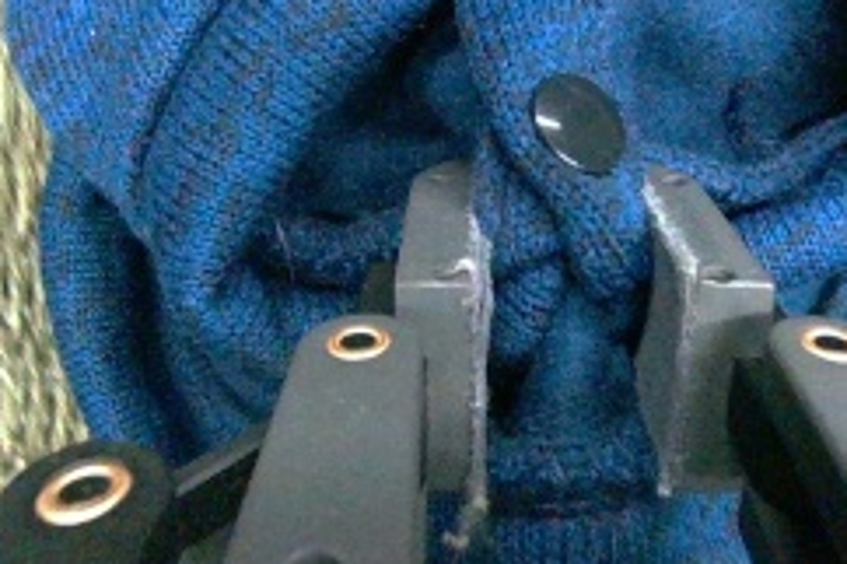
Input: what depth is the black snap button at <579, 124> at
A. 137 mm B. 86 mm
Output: B. 86 mm
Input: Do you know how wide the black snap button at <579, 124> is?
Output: 12 mm
